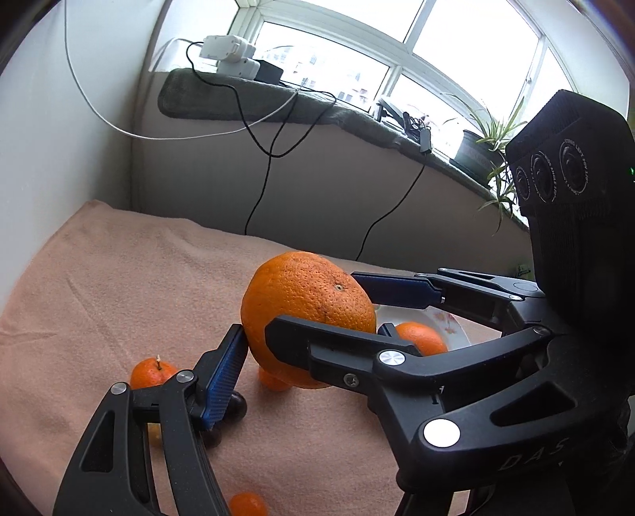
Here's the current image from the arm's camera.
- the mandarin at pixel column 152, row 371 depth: 0.13 metres
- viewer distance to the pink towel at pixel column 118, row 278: 0.19 metres
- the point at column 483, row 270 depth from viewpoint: 0.67 metres
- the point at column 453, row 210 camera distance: 0.50 metres
